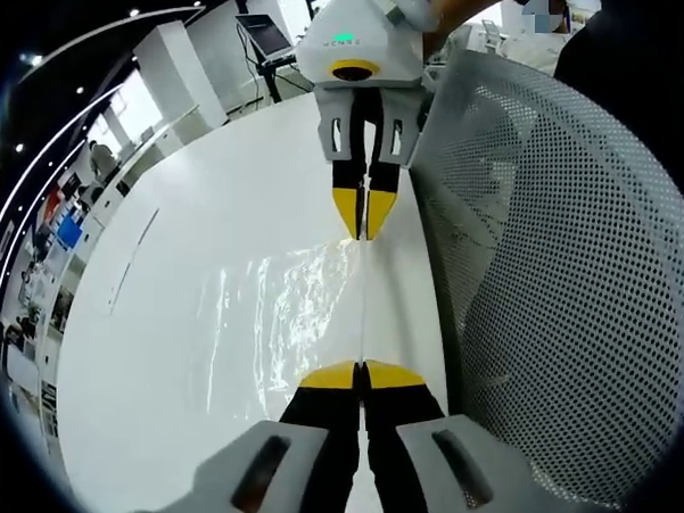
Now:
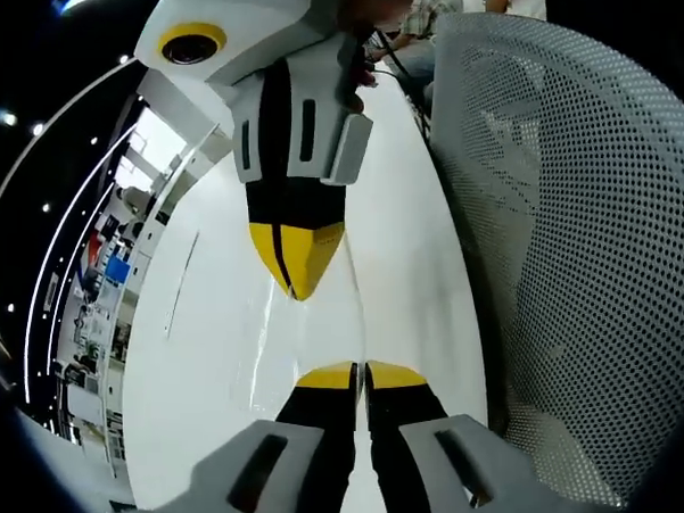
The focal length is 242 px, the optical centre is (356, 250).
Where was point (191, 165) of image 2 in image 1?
[162, 141]
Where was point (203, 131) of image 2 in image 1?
[181, 109]
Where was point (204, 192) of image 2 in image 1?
[168, 171]
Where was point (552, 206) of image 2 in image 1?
[519, 236]
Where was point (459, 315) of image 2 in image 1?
[416, 327]
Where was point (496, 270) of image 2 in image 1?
[455, 289]
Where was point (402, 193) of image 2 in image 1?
hidden
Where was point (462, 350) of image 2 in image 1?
[418, 360]
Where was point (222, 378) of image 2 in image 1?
[164, 364]
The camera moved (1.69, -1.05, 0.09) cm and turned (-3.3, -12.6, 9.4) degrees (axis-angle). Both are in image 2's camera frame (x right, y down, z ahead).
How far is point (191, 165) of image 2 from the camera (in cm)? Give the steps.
In image 1: (162, 141)
Lens distortion: too large to triangulate
Depth ~ 243.5 cm
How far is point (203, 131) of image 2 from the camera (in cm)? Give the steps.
In image 1: (181, 109)
Lens distortion: too large to triangulate
Depth ~ 329.5 cm
